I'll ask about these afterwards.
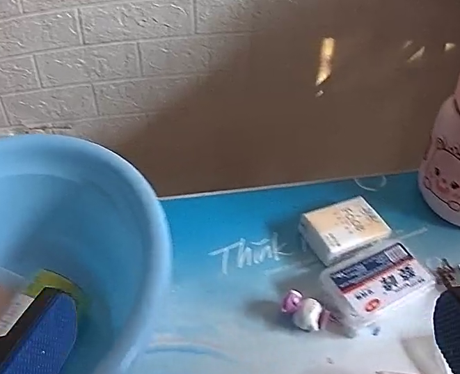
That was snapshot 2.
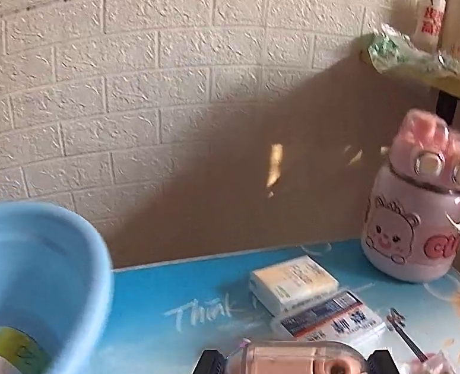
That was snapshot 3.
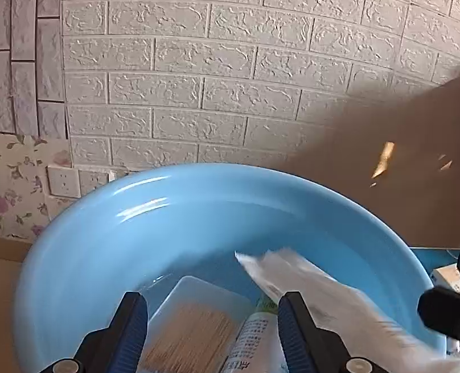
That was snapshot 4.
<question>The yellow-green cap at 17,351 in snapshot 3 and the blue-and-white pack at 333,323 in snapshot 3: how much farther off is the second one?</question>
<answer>5.1cm.</answer>
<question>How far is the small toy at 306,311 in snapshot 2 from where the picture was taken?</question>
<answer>The small toy at 306,311 in snapshot 2 sits about 28.5cm away.</answer>
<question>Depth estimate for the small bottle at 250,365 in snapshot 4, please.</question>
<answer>It's roughly 18.5cm from the lens.</answer>
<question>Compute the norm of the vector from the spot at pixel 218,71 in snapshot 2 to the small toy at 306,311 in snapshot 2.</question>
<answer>About 55.9cm.</answer>
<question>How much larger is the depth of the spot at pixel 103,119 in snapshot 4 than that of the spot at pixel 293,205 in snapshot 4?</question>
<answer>The gap is 42.9cm.</answer>
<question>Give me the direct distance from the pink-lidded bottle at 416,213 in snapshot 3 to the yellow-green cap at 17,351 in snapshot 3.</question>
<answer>My estimate is 33.0cm.</answer>
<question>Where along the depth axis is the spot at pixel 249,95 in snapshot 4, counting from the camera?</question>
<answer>69.8cm.</answer>
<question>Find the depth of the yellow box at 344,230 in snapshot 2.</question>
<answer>Roughly 33.5cm from the viewpoint.</answer>
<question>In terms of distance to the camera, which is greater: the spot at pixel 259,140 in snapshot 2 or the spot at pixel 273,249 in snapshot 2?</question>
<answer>The spot at pixel 259,140 in snapshot 2 is deeper.</answer>
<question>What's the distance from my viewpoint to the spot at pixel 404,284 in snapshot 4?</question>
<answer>21.1cm, roughly.</answer>
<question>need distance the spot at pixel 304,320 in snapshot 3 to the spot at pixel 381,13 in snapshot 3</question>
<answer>Around 66.9cm.</answer>
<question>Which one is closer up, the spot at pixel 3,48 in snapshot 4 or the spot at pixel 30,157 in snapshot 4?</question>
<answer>That would be the spot at pixel 3,48 in snapshot 4.</answer>
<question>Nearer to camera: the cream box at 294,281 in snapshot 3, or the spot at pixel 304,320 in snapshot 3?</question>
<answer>Pretty sure it's the spot at pixel 304,320 in snapshot 3.</answer>
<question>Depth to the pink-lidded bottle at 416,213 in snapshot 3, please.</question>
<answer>Somewhere near 29.1cm.</answer>
